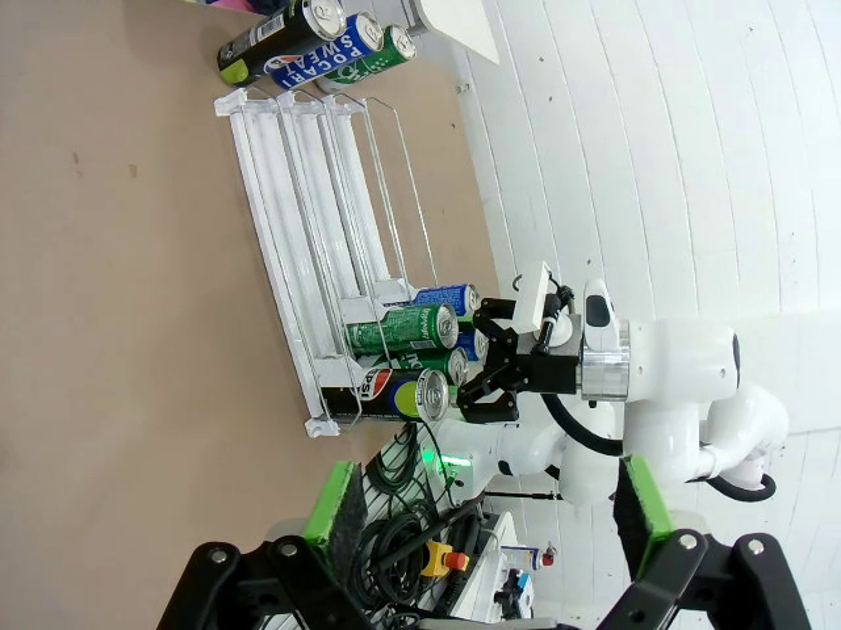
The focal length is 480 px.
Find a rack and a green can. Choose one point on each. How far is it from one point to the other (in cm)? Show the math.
Rack: pixel (296, 138), depth ≈ 51.9 cm
Green can: pixel (427, 327), depth ≈ 50.8 cm
Offset across the image ≈ 26.9 cm
Depth offset = 51.9 - 50.8 = 1.1 cm
Straight-line distance = √(offset across the image² + depth offset²) = √(26.9² + 1.1²) = 26.9 cm
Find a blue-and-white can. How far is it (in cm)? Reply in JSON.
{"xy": [463, 295], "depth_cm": 57.5}
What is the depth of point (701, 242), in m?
1.613
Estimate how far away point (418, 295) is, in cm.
60.6
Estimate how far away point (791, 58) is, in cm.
119.9
